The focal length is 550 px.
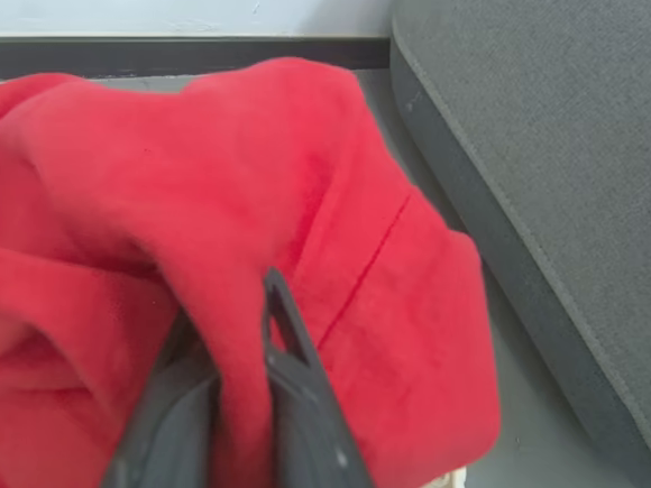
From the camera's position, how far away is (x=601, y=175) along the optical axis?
16.71 inches

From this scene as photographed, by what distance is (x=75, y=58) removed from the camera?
504 mm

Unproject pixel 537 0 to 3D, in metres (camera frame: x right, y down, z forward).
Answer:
(0.160, -0.186, 0.446)

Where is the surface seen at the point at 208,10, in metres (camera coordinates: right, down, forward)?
(-0.116, -0.234, 0.536)

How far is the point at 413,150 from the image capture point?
64.2cm

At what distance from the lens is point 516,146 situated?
47.5 cm

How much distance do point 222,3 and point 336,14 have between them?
0.14 m

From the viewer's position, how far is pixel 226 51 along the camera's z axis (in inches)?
22.83

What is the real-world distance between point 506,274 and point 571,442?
0.18 m

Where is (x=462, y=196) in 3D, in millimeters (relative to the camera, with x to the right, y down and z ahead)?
(129, -45, 546)

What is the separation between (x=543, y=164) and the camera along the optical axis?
45.7cm

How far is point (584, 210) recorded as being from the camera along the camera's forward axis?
0.44 m

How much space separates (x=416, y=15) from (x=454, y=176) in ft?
0.52

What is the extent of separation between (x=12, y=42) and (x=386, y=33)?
0.42 metres

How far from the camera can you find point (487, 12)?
0.48 metres

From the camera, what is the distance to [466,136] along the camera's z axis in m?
0.52

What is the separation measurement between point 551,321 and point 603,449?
0.12 m

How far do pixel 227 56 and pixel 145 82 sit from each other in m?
0.10
